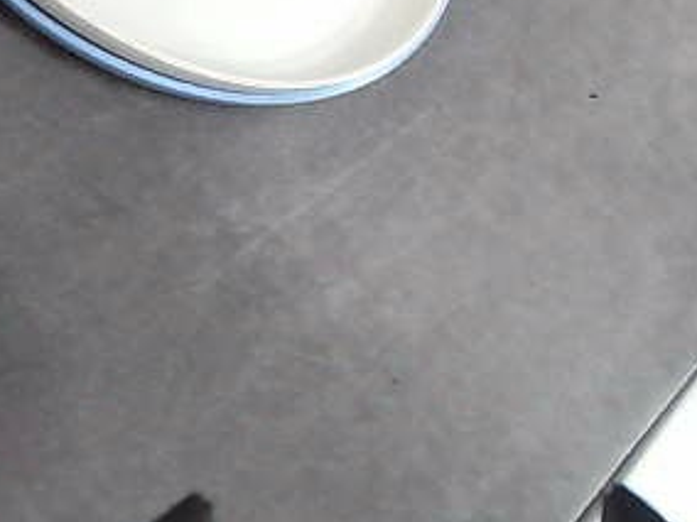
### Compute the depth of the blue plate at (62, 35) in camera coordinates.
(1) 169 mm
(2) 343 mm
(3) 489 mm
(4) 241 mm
(2) 343 mm

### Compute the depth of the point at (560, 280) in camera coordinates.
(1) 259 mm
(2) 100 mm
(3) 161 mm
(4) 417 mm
(4) 417 mm

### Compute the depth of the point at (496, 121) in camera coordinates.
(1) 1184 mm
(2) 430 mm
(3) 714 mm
(2) 430 mm

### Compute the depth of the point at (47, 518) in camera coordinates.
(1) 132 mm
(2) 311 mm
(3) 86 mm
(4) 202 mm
(2) 311 mm

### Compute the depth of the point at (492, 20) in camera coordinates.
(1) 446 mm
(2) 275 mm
(1) 446 mm

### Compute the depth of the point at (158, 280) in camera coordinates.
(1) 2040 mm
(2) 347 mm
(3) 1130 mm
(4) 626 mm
(2) 347 mm

